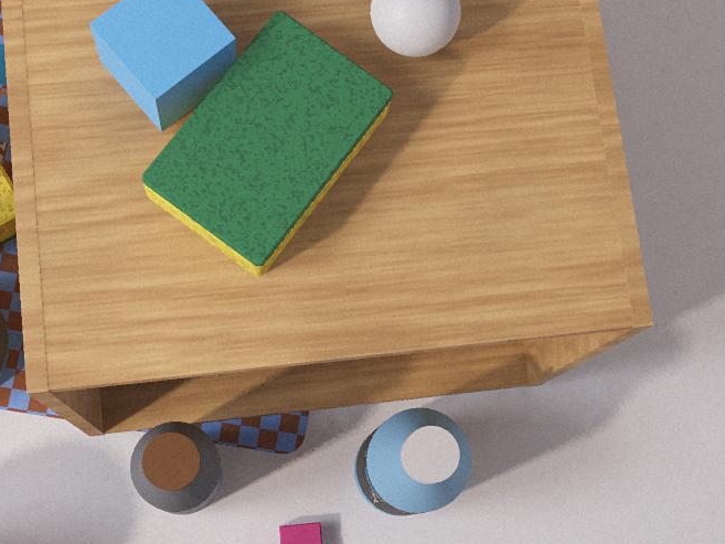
Operator: What distance separates the cube located at <164, 46> from the ball located at <415, 10> in centimetres?
Robot: Roughly 11.5 cm
Operator: depth of the sponge located at <267, 142>
[centimetres]
Robot: Roughly 57.2 cm
Operator: Which one is farther, camera-wise: the spot at <406, 390> or the ball located at <415, 10>?
Robot: The spot at <406, 390>
Operator: Work out how far the cube located at <164, 46> is from the camera's viewpoint. [centimetres]
Robot: Roughly 55.9 cm
Operator: Is the spot at <28, 269> or the spot at <16, 423> the nearer one?
Robot: The spot at <28, 269>
Operator: How far off is the spot at <692, 74> from whoever took this picture in centimetres?
Robot: Roughly 89.1 cm
